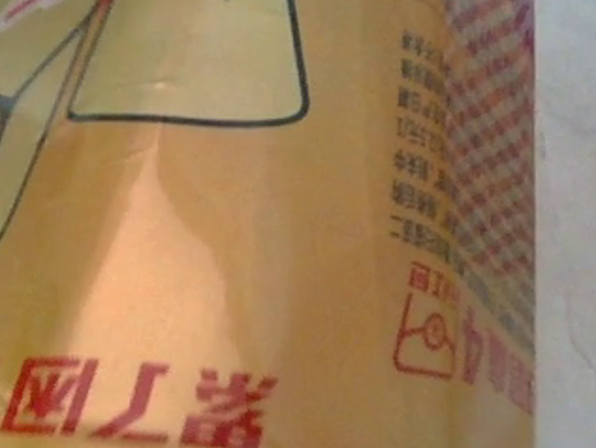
Pixel (x=27, y=138) is how far from the camera?
0.066 m
Tell me how far into the scene pixel (x=87, y=185) sits, measured from the camera.
0.059 m
Check whether the distance from the camera to pixel (x=491, y=170) is below 0.04 m. Return a boolean.
False
I want to know how far pixel (x=516, y=366) is from pixel (x=416, y=46).
0.031 m
I'd like the distance from the camera to pixel (x=416, y=46).
0.069 m
distance from pixel (x=27, y=138) to pixel (x=87, y=185)?
0.011 m
Compute the norm of the vector from pixel (x=292, y=219) to pixel (x=491, y=170).
0.027 m
Tell me the distance from the camera to pixel (x=516, y=366).
0.072 m
